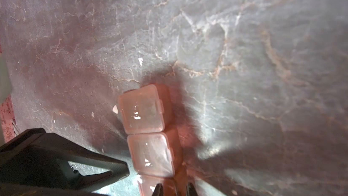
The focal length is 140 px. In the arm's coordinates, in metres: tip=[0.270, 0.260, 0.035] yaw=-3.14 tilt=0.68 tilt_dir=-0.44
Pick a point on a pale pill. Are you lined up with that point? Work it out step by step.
Pale pill: at (115, 109)
Spot straight below the gripper: (171, 192)
Error right in the image ≈ -0.086 m
Error up in the image ≈ 0.040 m
Image right, in the arm's axes = (cos(yaw), sin(yaw)) = (cos(-3.14), sin(-3.14)) = (-1.000, -0.002)
Image up, in the arm's axes = (-sin(yaw), cos(yaw)) = (0.002, -1.000)
Move = error right * image right + error up * image up = -0.086 * (-1.000, -0.002) + 0.040 * (0.002, -1.000) = (0.086, -0.040) m
Target = tip + move = (0.270, 0.260) + (0.086, -0.040) = (0.356, 0.220) m
Length of the move = sqrt(0.086^2 + (-0.040)^2) = 0.095 m
Lined up (within 0.02 m)? 0.095 >= 0.02, so no
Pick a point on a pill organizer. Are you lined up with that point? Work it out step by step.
Pill organizer: at (147, 155)
Spot straight below the gripper: (171, 192)
Error right in the image ≈ -0.018 m
Error up in the image ≈ 0.020 m
Image right, in the arm's axes = (cos(yaw), sin(yaw)) = (cos(-3.14), sin(-3.14)) = (-1.000, -0.002)
Image up, in the arm's axes = (-sin(yaw), cos(yaw)) = (0.002, -1.000)
Move = error right * image right + error up * image up = -0.018 * (-1.000, -0.002) + 0.020 * (0.002, -1.000) = (0.018, -0.020) m
Target = tip + move = (0.270, 0.260) + (0.018, -0.020) = (0.288, 0.240) m
Length of the move = sqrt(0.018^2 + (-0.020)^2) = 0.027 m
Lined up (within 0.02 m)? 0.027 >= 0.02, so no
